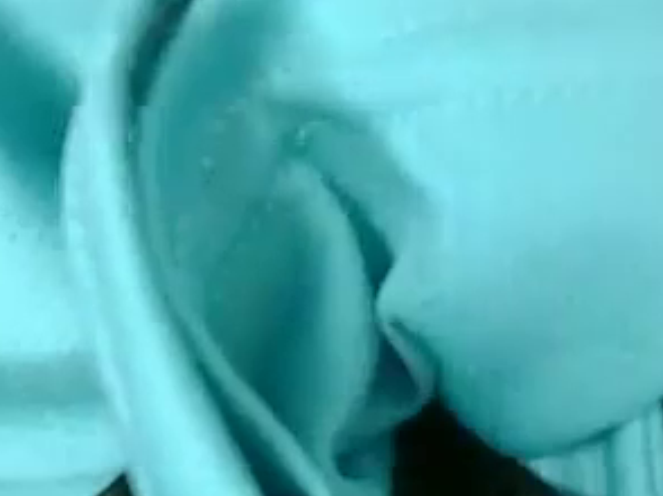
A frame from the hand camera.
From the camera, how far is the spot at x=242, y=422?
Roughly 10.1 centimeters
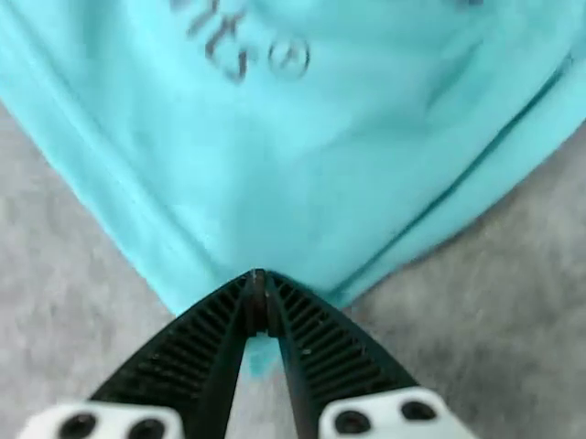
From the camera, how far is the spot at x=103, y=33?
Roughly 12.7 centimeters
